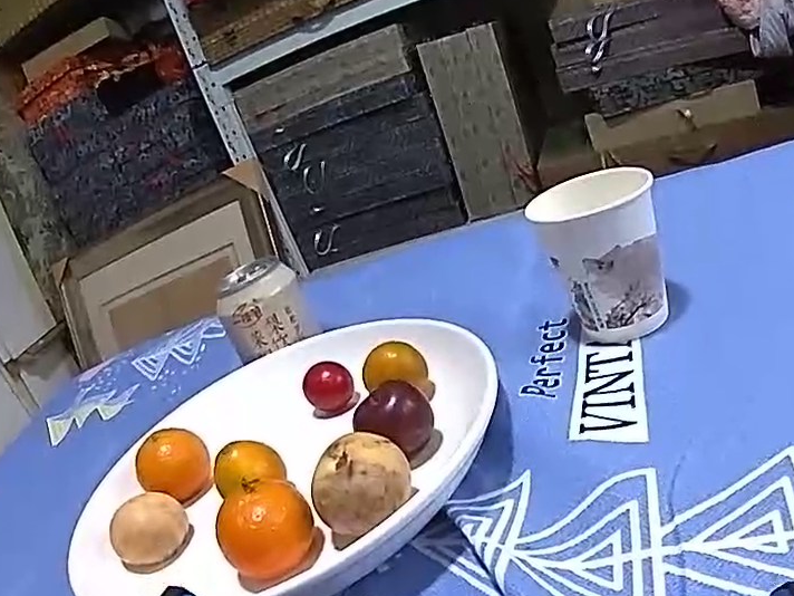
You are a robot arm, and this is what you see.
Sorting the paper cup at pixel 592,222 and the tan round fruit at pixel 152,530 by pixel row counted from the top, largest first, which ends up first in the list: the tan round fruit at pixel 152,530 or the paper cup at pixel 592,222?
The tan round fruit.
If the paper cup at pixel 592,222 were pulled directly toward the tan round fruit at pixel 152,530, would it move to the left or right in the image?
Left.
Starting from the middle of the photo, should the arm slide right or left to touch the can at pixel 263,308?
Left.
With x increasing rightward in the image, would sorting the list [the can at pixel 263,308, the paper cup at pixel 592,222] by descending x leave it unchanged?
No.
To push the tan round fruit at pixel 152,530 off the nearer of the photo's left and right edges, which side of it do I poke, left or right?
Right.
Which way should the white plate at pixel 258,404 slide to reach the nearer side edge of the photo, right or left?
Left.
